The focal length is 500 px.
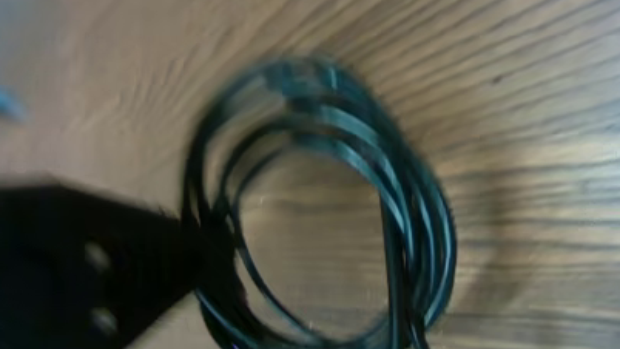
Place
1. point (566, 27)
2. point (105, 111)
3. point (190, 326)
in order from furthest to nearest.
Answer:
1. point (105, 111)
2. point (190, 326)
3. point (566, 27)

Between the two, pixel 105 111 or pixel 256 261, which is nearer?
pixel 256 261

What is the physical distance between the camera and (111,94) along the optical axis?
506 mm

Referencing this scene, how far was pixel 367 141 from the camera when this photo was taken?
0.182m

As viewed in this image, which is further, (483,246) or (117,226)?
(483,246)

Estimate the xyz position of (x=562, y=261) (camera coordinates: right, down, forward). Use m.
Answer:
(0.103, 0.035, 0.190)

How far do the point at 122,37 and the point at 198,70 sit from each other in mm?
134

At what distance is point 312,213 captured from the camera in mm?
300

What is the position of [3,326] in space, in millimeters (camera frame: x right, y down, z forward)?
(-79, 40, 139)

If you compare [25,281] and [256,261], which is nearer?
[25,281]

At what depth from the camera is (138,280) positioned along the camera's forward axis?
17.7 centimetres

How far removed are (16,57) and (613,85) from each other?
75.8 centimetres

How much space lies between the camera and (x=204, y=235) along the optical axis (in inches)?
8.13

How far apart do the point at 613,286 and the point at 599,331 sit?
0.019 m

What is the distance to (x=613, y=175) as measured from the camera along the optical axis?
17.6 centimetres

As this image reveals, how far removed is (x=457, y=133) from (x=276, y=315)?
0.568ft

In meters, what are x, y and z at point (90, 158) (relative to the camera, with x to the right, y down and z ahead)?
(-0.222, -0.015, 0.550)

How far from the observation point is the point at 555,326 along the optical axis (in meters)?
0.191

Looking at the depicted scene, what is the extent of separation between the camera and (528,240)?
0.658ft

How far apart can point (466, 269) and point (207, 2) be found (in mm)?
273

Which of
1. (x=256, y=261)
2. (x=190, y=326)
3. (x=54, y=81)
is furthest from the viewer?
(x=54, y=81)

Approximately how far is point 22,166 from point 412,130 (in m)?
0.641

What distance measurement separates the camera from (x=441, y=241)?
179 millimetres
